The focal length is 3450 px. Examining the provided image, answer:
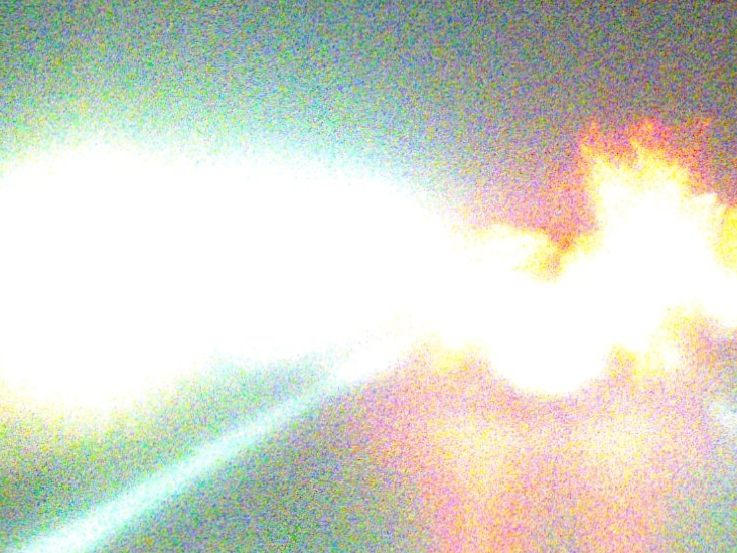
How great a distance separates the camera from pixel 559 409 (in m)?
28.7

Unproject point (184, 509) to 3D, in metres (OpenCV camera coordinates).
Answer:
(-1.08, 1.37, 20.48)

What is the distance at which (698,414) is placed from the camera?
28660mm

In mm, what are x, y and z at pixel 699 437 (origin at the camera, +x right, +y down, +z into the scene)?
(2760, 1338, 28746)

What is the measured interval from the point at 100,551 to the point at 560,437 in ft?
38.0

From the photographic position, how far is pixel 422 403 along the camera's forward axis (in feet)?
94.6

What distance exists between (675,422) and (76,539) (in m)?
11.8

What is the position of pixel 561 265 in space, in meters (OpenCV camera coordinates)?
(1.59, -0.09, 28.61)

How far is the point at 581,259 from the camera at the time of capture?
28742 millimetres

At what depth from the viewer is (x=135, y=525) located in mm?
19018

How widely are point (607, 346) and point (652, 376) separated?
48 centimetres

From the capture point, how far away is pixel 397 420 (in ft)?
94.3

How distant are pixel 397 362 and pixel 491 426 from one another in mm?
950

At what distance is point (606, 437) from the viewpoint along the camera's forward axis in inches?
1131

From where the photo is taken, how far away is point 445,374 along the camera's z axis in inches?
1134

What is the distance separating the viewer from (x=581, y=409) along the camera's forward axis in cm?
2863

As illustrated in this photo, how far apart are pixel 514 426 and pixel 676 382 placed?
139 centimetres
